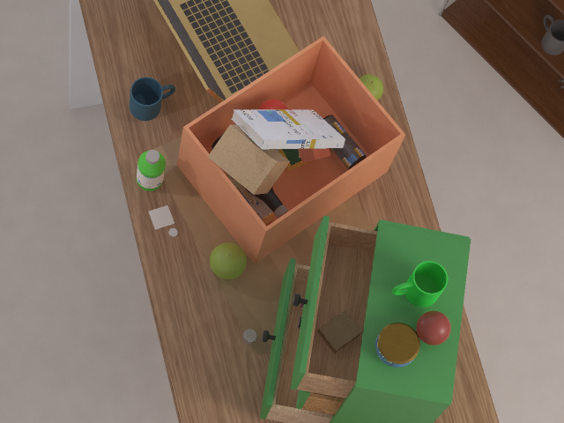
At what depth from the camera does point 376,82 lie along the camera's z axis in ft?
12.25

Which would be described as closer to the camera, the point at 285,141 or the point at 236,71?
the point at 285,141

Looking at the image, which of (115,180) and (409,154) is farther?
(115,180)

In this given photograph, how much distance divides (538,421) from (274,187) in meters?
1.18

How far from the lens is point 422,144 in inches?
181.01

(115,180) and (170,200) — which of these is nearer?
(170,200)

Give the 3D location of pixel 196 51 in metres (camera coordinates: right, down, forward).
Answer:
(-0.202, -0.380, 3.719)

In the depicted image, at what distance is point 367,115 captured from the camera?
3.61 m

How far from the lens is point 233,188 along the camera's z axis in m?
3.42

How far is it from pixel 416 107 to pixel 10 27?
1.21 m

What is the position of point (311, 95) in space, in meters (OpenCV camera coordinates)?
(0.071, -0.279, 3.764)

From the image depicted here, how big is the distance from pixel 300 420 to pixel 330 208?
51.7cm

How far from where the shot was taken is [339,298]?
328.0cm

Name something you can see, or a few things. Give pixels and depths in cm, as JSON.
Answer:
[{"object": "book", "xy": [287, 129], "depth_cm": 344.0}, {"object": "box", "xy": [339, 331], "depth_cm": 322.9}]

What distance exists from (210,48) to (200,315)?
0.67 metres

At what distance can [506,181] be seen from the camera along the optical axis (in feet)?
15.06

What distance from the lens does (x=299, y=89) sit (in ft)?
12.35

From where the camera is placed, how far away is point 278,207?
353.7 cm
